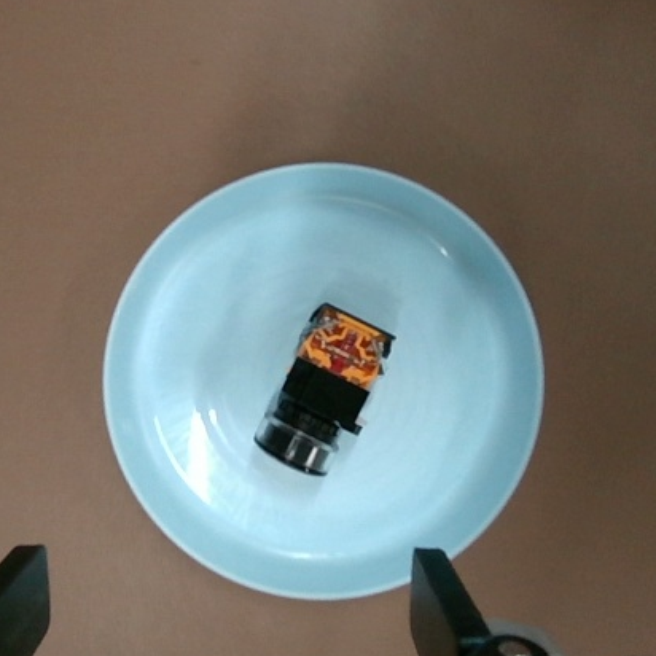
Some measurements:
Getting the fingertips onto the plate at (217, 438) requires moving 1.3 cm to the left, 1.2 cm up and 11.5 cm forward.
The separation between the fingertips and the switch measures 10.1 cm.
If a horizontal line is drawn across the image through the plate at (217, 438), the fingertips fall below it.
